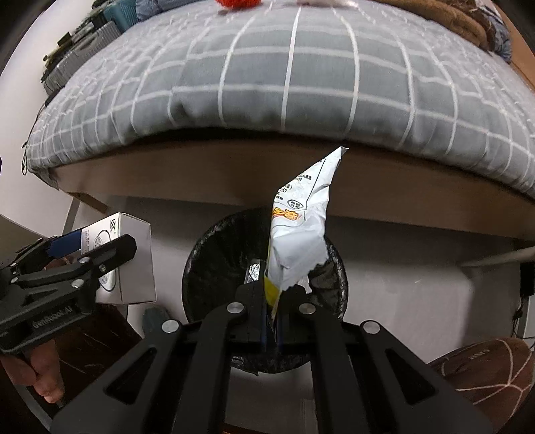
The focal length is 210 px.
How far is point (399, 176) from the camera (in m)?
0.201
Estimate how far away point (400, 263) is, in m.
0.521
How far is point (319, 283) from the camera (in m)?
0.382
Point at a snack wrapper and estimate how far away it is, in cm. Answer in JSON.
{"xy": [298, 247], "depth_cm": 7.3}
